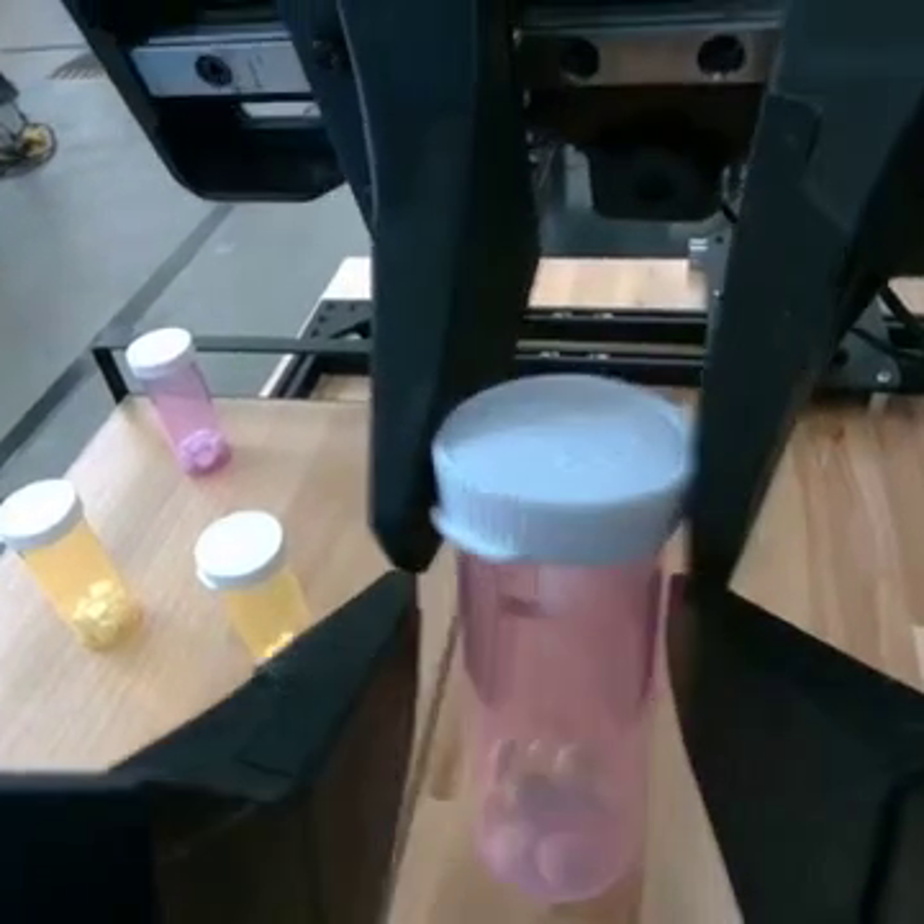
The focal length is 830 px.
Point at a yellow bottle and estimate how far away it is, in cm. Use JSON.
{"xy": [42, 527], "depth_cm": 26.4}
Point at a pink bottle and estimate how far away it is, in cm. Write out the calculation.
Pixel: (160, 358)
Edge pixels: (153, 331), (200, 469)
Size in the image = sqrt((200 - 153)^2 + (469 - 331)^2) = 146 px
Actual size: about 6.3 cm
Distance from the camera = focal length * actual size / size in the image = 830 * 6.3 / 146 = 35.8 cm
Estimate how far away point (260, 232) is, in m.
2.706
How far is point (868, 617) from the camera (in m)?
0.438
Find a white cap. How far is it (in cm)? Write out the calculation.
Pixel: (560, 450)
Edge pixels: (434, 465), (688, 473)
Size in the image = sqrt((688 - 434)^2 + (473 - 465)^2) = 254 px
Actual size: about 2.9 cm
Distance from the camera = focal length * actual size / size in the image = 830 * 2.9 / 254 = 9.5 cm
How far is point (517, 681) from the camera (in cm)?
10.4
